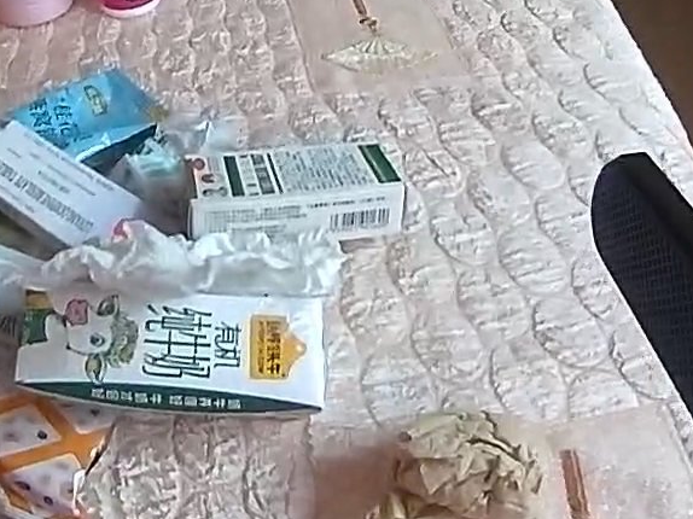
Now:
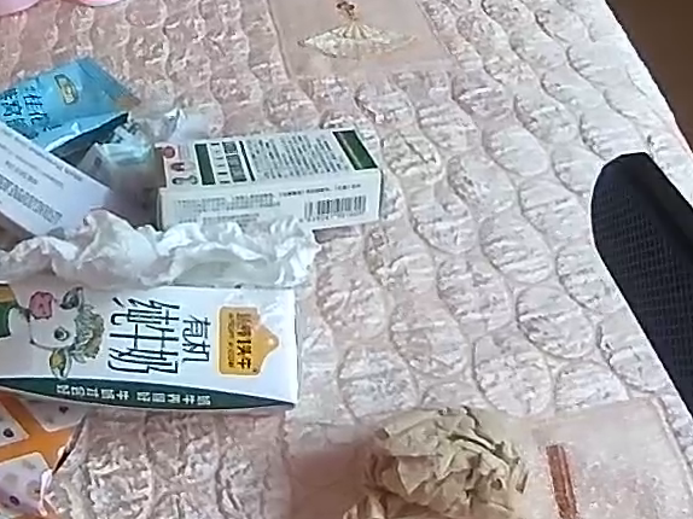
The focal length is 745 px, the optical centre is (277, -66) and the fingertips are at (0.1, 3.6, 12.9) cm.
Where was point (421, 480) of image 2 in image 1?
[442, 481]
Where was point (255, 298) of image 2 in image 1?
[284, 306]
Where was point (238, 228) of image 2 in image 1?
[266, 238]
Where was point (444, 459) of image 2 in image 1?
[464, 461]
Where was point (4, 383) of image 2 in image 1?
[39, 386]
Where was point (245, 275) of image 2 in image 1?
[273, 284]
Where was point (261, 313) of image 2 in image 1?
[289, 320]
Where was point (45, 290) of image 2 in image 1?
[81, 297]
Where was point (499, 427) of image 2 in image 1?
[515, 431]
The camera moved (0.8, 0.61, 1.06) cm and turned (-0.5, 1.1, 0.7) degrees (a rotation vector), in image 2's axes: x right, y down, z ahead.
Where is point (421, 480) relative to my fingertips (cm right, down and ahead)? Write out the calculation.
In image 1: (442, 481)
Lens distortion: too large to triangulate
Estimated depth: about 19.2 cm
Right of the camera: about 4.7 cm
Down from the camera: about 17.9 cm
From the fingertips = (right, down, depth) - fingertips = (4.7, 17.9, 19.2) - (0.1, 3.6, 12.9) = (4.6, 14.3, 6.3) cm
Between the fingers? no
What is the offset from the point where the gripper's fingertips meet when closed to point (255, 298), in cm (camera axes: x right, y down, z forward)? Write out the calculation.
In image 1: (284, 306)
Lens distortion: too large to triangulate
Estimated depth: about 25.8 cm
Right of the camera: about -0.8 cm
Down from the camera: about 13.8 cm
From the fingertips = (right, down, depth) - fingertips = (-0.8, 13.8, 25.8) - (0.1, 3.6, 12.9) = (-0.9, 10.2, 12.9) cm
Between the fingers? no
